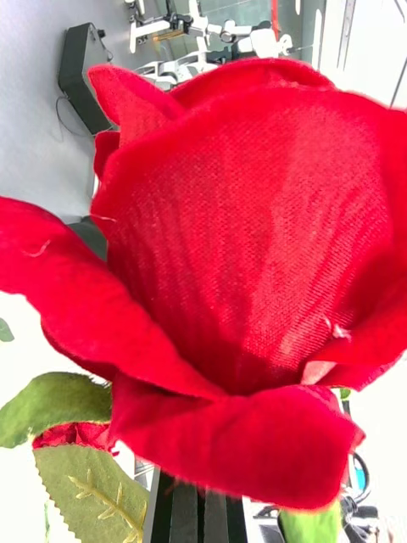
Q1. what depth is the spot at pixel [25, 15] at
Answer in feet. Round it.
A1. 6 ft

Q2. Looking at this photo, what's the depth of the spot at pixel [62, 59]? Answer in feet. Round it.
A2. 7 ft

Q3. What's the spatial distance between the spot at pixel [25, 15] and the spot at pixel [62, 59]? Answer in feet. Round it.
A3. 1 ft

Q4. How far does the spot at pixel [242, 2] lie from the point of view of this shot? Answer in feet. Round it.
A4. 13 ft

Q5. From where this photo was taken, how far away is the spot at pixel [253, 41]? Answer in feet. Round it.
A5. 6 ft

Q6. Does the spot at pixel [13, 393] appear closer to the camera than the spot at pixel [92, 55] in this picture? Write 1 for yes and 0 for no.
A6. 1

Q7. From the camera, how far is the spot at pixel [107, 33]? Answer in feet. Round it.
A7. 9 ft

